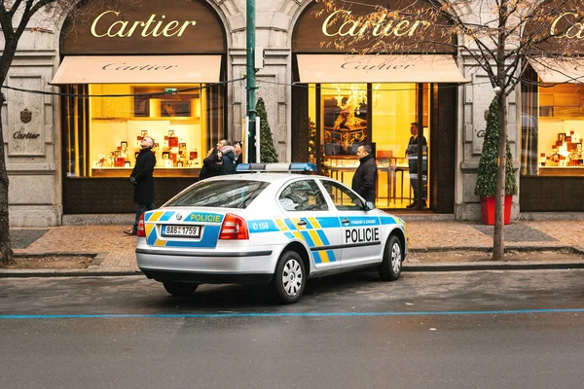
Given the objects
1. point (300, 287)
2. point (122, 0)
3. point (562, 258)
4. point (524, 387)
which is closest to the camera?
point (524, 387)

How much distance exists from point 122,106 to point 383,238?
346 inches

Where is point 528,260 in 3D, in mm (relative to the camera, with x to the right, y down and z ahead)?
(3498, 974, 13367)

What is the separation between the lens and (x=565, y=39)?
16281 millimetres

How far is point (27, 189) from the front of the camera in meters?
17.8

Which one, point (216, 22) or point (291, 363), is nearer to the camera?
point (291, 363)

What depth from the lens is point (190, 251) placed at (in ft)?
30.9

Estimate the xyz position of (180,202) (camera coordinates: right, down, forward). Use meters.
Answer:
(-1.24, 0.09, 10.00)

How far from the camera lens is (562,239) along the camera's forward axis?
50.6 ft

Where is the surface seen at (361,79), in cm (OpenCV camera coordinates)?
(136, -225, 1756)

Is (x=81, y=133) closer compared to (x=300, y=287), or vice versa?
(x=300, y=287)

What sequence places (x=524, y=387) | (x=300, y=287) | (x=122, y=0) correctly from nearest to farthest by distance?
(x=524, y=387) → (x=300, y=287) → (x=122, y=0)

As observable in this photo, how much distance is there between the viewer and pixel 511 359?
22.9 ft

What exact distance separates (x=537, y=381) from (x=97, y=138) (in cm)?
1369

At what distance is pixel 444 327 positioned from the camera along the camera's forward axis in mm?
8367

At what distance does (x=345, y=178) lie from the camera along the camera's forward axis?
1923 cm

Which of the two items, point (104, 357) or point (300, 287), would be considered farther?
point (300, 287)

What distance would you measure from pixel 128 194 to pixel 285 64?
13.5ft

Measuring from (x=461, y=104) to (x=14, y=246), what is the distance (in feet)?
29.8

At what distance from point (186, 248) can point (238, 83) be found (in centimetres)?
888

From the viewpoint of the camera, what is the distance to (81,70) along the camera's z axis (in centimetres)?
1753

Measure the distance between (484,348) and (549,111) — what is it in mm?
12410

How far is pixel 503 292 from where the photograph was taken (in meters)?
10.6
